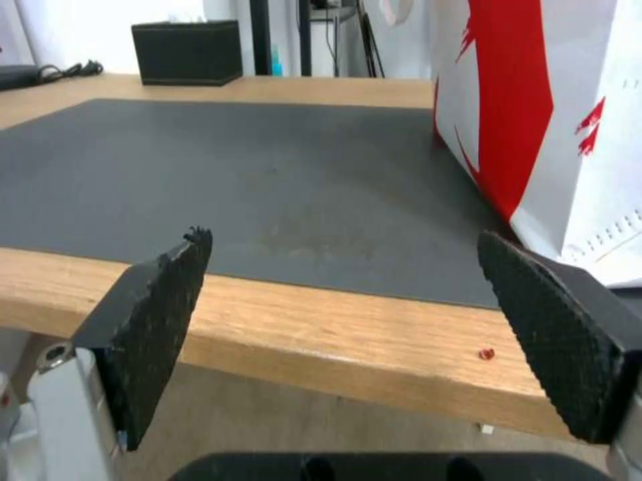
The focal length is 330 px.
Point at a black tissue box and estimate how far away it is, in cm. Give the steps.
Location: (188, 43)
Edges: (136, 56), (241, 52)
Span in pixels = sqrt((241 - 136)^2 + (56 - 52)^2) = 105 px
Physical span: about 23.2 cm
Depth = focal length * physical span / span in pixels = 330 * 23.2 / 105 = 72.9 cm
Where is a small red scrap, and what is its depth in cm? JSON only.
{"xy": [487, 353], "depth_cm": 20.5}
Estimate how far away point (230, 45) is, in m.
0.75
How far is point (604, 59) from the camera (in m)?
0.18
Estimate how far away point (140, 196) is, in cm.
36.0
